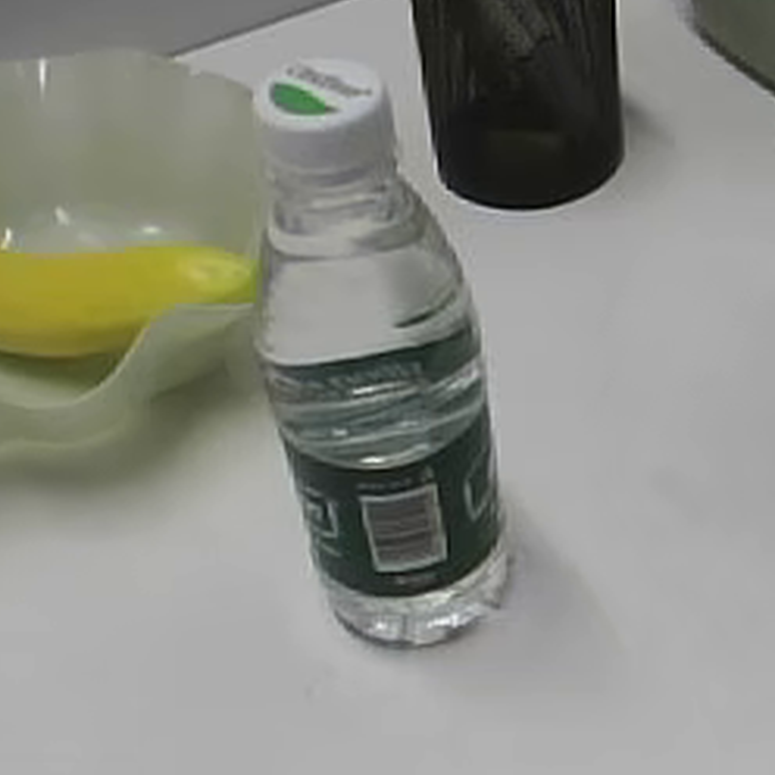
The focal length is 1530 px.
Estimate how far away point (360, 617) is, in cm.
44.2
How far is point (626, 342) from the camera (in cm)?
54.3
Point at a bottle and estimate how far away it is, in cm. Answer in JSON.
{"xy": [370, 360], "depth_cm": 37.2}
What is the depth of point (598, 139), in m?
0.596
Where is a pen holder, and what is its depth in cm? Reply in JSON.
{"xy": [517, 39], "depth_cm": 55.3}
